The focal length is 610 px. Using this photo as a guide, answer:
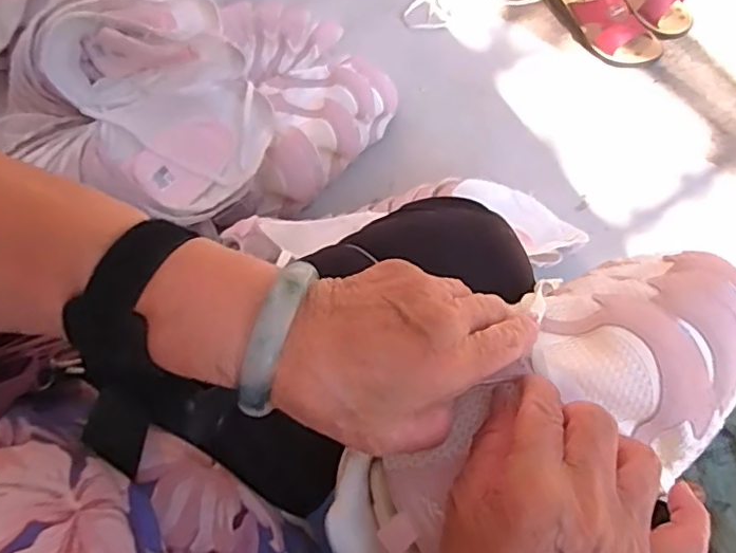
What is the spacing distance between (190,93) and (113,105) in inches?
3.35

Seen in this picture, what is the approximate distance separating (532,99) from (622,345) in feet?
2.224

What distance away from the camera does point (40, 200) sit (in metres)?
0.275

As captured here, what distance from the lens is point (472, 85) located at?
0.888 meters

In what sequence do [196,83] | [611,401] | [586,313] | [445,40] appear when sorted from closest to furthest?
[611,401] → [586,313] → [196,83] → [445,40]

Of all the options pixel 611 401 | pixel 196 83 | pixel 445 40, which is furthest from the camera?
pixel 445 40

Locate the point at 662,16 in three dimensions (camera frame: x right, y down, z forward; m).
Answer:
(0.458, -0.403, 0.849)

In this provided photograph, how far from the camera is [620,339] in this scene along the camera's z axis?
0.301 m

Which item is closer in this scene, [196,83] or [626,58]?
[196,83]

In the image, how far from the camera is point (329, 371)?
0.255 meters

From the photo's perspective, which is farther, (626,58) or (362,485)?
(626,58)

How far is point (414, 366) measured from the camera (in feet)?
0.839

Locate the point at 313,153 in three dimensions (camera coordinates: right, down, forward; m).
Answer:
(-0.065, -0.156, 0.763)

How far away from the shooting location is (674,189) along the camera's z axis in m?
0.793

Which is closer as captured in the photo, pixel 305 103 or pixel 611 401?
pixel 611 401

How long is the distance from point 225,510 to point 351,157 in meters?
0.559

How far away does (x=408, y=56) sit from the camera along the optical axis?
94.1 cm

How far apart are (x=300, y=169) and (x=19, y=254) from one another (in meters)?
0.522

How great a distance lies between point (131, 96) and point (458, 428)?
598 millimetres

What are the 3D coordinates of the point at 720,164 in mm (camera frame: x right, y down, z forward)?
(506, -159, 798)

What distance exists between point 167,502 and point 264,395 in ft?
0.382

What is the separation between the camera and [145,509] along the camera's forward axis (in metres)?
0.298

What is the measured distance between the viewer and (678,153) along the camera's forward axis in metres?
0.812
